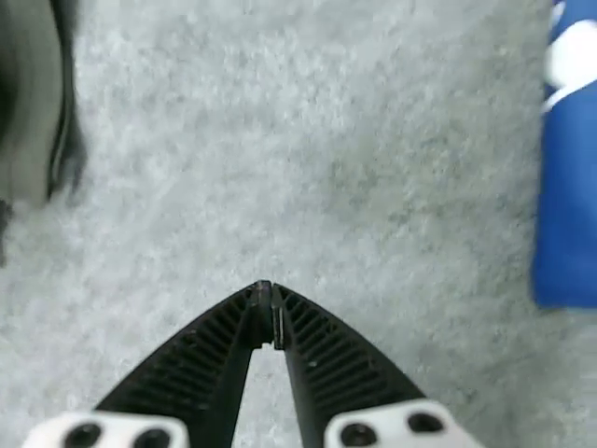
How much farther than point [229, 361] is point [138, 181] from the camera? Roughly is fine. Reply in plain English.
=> The depth gap between point [229, 361] and the farther point [138, 181] is 7 cm.
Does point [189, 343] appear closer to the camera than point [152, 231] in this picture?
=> yes
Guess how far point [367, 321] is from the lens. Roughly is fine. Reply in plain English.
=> In this image, the depth of point [367, 321] is roughly 18 cm.
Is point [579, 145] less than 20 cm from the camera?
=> yes
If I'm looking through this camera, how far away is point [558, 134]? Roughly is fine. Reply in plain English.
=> The camera's distance to point [558, 134] comes out to 16 cm.
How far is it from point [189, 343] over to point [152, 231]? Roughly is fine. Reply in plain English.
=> As the crow flies, point [189, 343] to point [152, 231] is 8 cm.
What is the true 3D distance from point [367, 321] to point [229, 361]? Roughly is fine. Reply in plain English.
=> From point [367, 321] to point [229, 361] it is 10 cm.
